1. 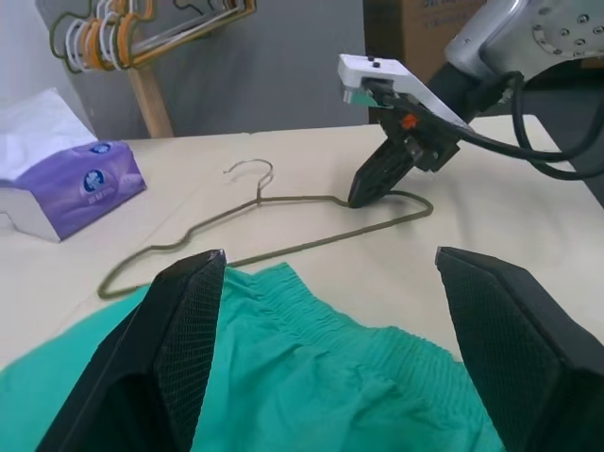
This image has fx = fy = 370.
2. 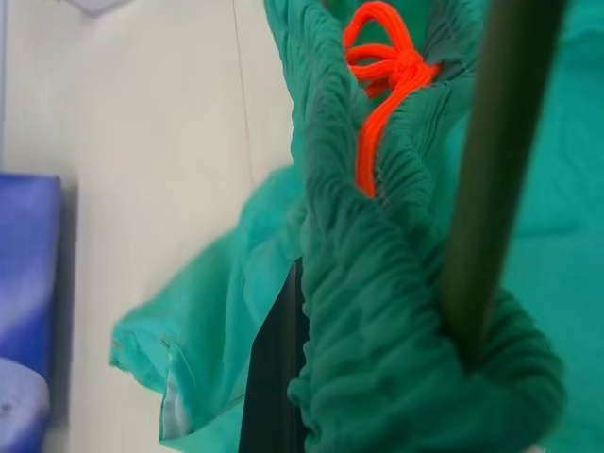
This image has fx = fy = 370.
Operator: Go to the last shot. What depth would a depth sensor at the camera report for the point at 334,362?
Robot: 2.5 in
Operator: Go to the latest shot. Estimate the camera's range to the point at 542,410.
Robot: 2.3 in
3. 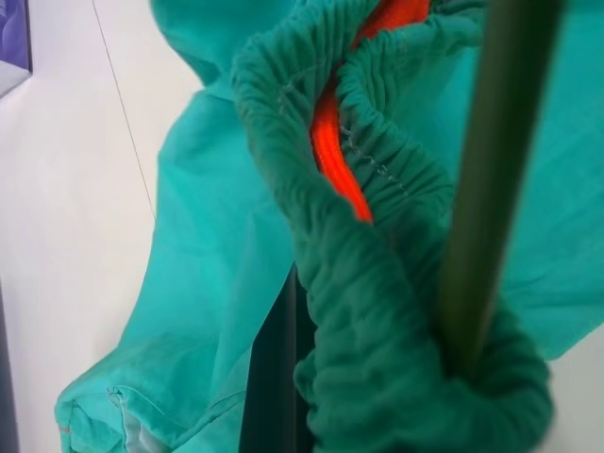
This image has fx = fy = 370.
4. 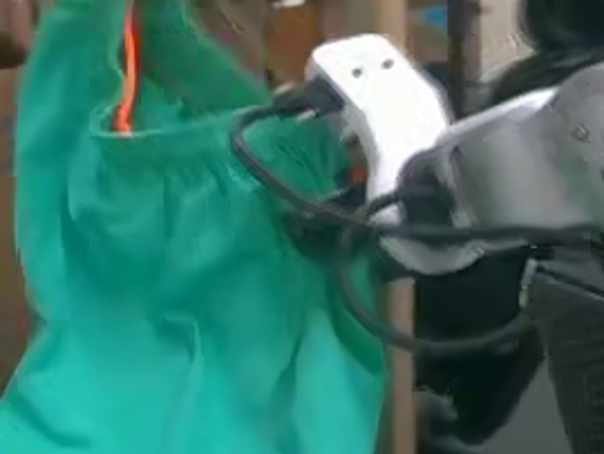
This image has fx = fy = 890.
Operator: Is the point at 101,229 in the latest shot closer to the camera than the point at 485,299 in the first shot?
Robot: no
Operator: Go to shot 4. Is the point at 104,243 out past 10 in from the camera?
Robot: yes
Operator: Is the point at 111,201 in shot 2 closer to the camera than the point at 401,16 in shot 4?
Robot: yes
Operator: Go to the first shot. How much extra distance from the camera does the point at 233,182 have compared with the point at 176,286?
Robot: 14.5 in
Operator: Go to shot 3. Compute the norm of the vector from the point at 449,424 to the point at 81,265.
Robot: 11.9 in
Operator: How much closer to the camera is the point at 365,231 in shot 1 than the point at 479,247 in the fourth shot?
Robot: 2.7 in
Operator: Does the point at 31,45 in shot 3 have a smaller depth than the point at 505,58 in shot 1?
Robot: no
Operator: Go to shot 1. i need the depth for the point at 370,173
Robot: 12.8 in
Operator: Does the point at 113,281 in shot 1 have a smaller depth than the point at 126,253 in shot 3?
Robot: no
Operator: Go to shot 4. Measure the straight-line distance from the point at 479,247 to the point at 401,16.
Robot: 10.9 in
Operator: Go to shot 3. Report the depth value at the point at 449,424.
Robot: 2.4 in
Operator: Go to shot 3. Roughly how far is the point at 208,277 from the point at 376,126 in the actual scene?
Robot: 5.4 in
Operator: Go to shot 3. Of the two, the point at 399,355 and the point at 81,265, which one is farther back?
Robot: the point at 81,265
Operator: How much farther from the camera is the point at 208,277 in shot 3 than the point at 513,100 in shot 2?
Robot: 5.6 in
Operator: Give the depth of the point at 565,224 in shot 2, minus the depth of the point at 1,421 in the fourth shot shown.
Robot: -14.1 in
